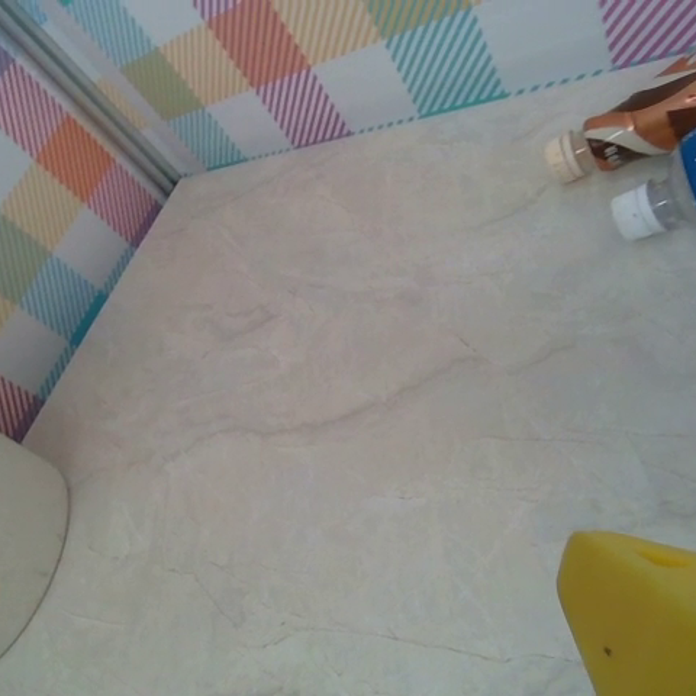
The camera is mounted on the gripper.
Ignoring sideways offset, the bottle located at (695, 196) is ahead of the fingertips along the tool axis by 24.0 centimetres.
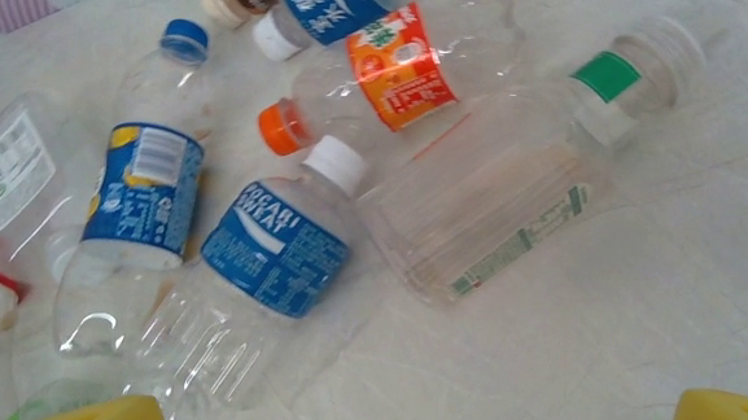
Ignoring sideways offset, the blue-capped bottle located at (143, 205) is ahead of the fingertips along the tool axis by 20.1 centimetres.
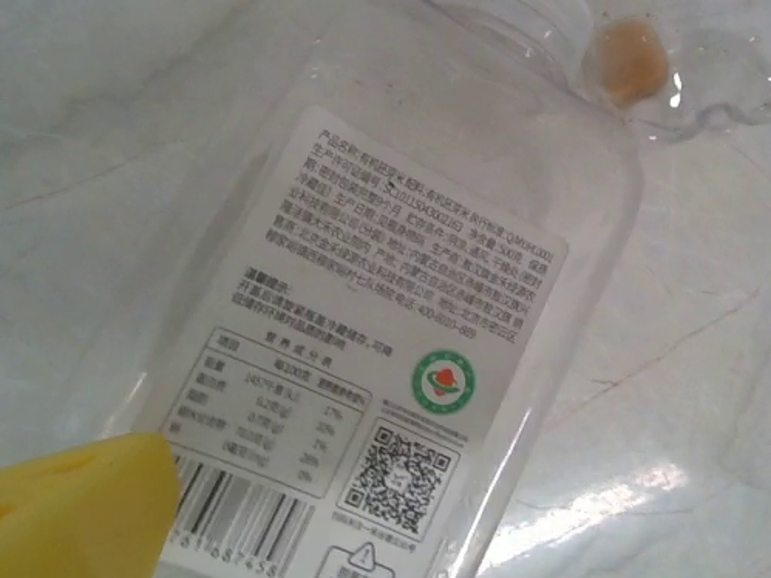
Ignoring sideways offset, the white label located at (360, 329) is ahead of the fingertips along the tool axis by 2.7 centimetres.
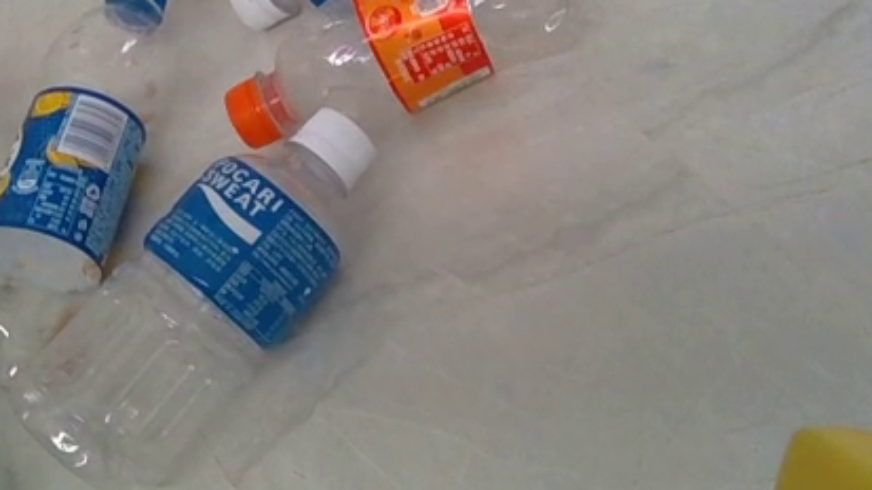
Ignoring sideways offset, the blue-capped bottle located at (45, 233) is ahead of the fingertips along the tool axis by 22.8 centimetres.
